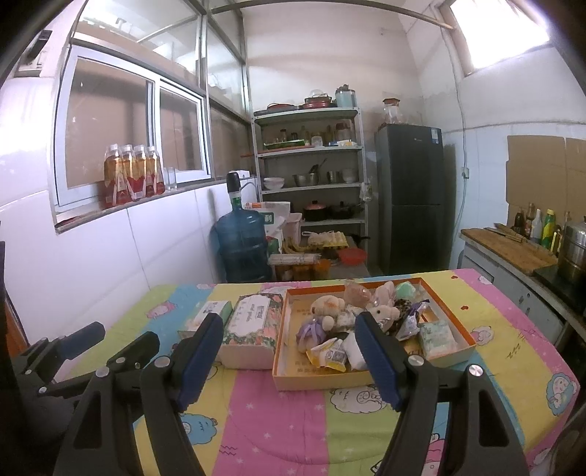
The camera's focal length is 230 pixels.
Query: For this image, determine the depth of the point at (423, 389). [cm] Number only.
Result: 5.8
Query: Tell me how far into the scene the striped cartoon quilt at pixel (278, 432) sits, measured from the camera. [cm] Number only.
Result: 20.1
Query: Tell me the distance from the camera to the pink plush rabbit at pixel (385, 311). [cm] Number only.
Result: 29.8
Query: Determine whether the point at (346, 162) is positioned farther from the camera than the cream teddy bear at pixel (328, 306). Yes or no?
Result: yes
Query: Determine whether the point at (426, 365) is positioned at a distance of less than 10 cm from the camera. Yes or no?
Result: yes
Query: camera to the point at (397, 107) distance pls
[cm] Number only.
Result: 167.0
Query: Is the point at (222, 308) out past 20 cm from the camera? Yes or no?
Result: yes
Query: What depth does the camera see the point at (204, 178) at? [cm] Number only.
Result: 119.3
